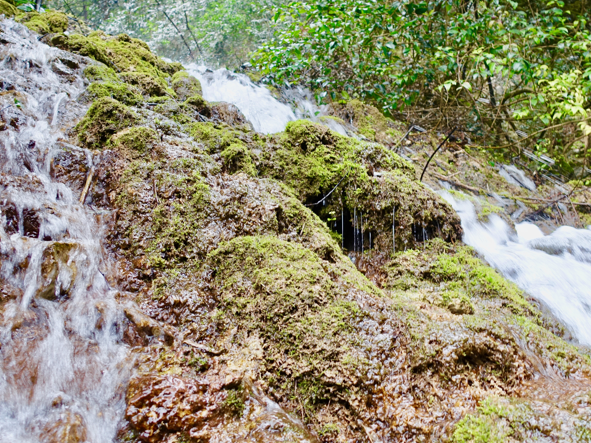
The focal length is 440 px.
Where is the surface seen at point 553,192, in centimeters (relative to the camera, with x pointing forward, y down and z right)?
(754, -52, 469)

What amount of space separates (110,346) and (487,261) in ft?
10.00

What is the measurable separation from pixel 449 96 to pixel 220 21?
8.47 m

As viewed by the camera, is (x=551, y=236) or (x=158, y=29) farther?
(x=158, y=29)

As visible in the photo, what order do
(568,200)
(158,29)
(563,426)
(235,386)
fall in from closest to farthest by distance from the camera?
1. (563,426)
2. (235,386)
3. (568,200)
4. (158,29)

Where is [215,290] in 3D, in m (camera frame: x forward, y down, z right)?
(2.67, 0.40, -0.46)

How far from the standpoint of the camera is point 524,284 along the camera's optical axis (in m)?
3.68

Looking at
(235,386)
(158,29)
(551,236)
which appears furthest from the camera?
(158,29)

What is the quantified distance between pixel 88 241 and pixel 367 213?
2.03 m

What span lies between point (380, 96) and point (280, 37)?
6.50 ft

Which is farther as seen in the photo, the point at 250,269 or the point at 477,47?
the point at 477,47

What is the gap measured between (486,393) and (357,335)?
66 cm

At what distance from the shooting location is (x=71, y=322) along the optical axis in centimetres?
241

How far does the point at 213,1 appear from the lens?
14407mm

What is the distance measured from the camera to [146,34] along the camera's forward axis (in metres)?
14.8

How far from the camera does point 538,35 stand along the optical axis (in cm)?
522

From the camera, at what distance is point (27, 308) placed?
7.89ft

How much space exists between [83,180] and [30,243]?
87cm

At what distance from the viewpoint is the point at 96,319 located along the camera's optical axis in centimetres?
245

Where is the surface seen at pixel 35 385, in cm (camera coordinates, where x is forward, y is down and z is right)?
(207, 71, -112)

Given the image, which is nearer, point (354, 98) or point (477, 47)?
point (477, 47)

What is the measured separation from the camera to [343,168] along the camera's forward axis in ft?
12.2

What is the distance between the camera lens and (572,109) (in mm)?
4926
